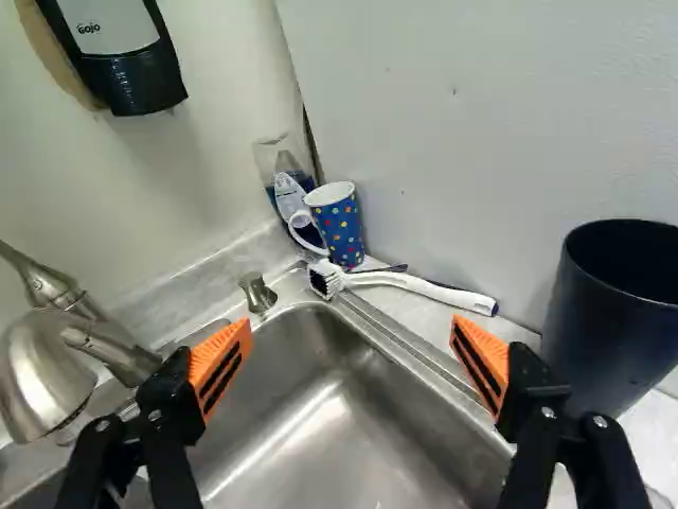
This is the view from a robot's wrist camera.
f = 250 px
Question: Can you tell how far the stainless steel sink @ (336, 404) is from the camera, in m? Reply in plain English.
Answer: From the viewpoint of this photo, the stainless steel sink @ (336, 404) is 0.477 m away.

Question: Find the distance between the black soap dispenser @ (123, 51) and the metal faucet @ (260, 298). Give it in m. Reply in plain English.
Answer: From the black soap dispenser @ (123, 51) to the metal faucet @ (260, 298) it is 0.347 m.

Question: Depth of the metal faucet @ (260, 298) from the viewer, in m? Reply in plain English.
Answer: The estimated depth of the metal faucet @ (260, 298) from the camera is 0.435 m.

